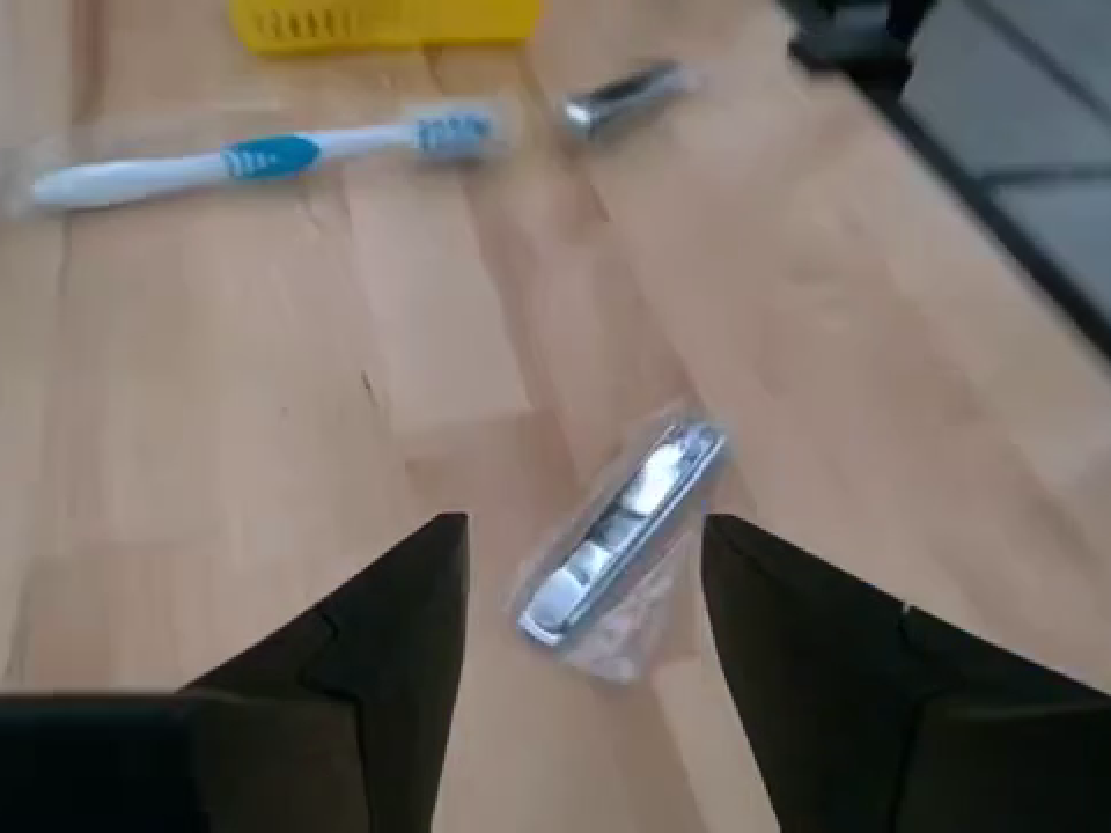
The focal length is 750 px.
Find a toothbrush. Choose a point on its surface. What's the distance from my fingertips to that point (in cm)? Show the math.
Where the fingertips would meet: pixel (591, 555), depth ≈ 11.0 cm
Toothbrush: pixel (447, 135), depth ≈ 28.0 cm
Forward = object depth − fingertip depth = 28.0 − 11.0 = 17.0 cm
Right of the fingertips ≈ -3.8 cm
Down from the fingertips ≈ -12.7 cm
Distance = √(forward² + right² + down²) = √(17.0² + (-3.8)² + (-12.7)²) = 21.6 cm
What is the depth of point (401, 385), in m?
0.22
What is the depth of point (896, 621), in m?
0.07
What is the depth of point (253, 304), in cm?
23.3
